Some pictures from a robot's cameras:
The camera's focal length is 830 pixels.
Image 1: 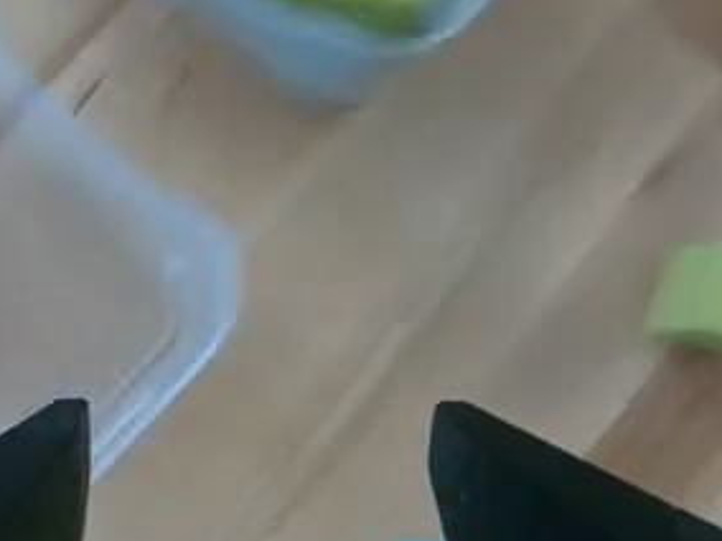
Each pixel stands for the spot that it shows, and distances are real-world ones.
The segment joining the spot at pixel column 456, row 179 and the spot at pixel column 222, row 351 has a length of 102 millimetres.
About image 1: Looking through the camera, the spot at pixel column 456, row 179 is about 303 millimetres away.
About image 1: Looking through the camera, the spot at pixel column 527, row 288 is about 304 millimetres away.
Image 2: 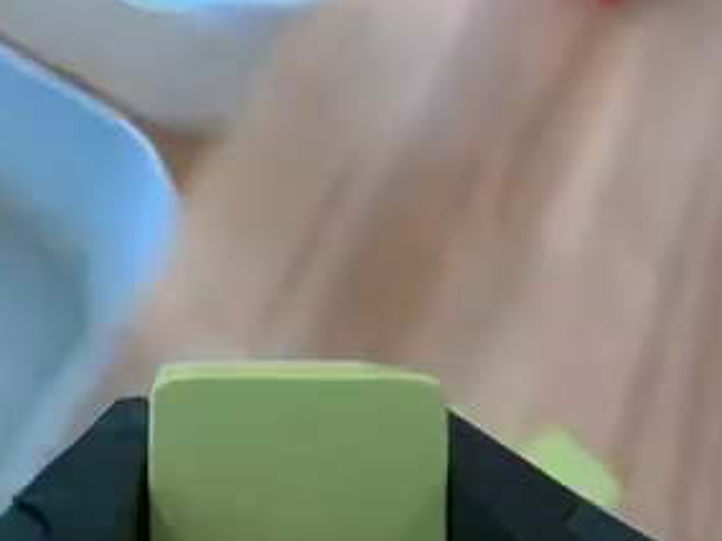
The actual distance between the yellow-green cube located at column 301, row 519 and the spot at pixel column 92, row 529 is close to 24 millimetres.
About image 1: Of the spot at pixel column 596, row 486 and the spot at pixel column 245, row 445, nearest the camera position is the spot at pixel column 596, row 486.
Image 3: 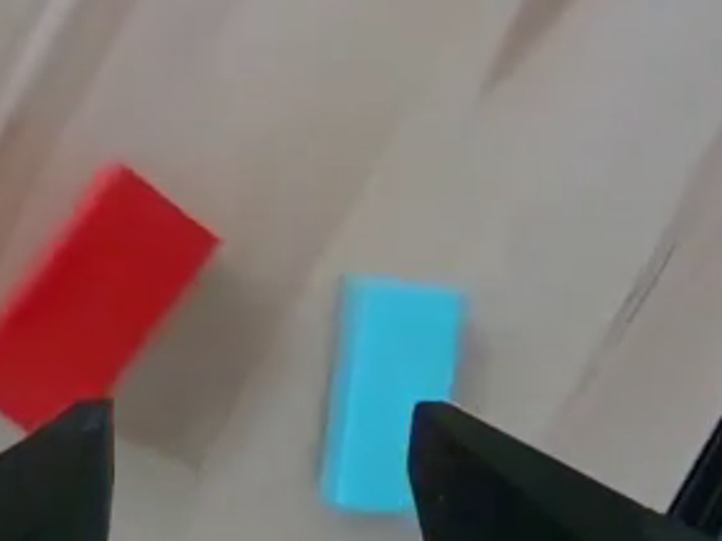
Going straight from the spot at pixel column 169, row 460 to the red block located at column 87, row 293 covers 62 millimetres.
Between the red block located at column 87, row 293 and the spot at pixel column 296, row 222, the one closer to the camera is the red block located at column 87, row 293.
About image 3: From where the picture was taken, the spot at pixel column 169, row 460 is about 215 millimetres away.
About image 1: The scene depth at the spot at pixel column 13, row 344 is 261 millimetres.
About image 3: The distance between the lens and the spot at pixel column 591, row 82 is 253 millimetres.
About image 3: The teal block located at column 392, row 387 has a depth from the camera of 227 millimetres.
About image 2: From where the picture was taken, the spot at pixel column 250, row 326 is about 266 millimetres away.
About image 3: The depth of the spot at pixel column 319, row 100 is 222 millimetres.
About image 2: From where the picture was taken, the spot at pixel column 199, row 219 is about 274 millimetres away.
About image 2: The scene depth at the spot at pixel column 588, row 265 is 330 millimetres.
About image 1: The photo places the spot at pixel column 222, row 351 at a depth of 277 millimetres.
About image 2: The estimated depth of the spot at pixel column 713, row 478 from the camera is 312 millimetres.
